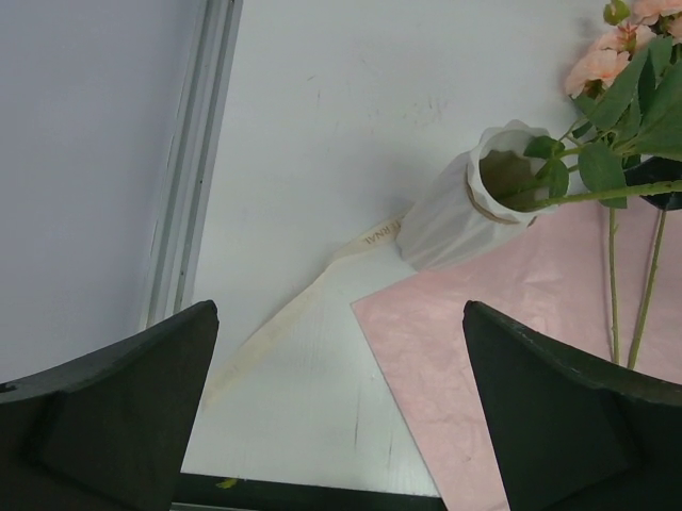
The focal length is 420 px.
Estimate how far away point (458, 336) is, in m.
0.493
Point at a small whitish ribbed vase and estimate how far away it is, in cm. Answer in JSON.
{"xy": [455, 224], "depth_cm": 32.3}
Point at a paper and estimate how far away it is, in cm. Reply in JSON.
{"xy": [546, 279], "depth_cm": 50.8}
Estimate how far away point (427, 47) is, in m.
0.554
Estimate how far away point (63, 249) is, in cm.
37.3
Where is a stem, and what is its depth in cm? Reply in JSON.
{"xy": [631, 359], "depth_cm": 49.7}
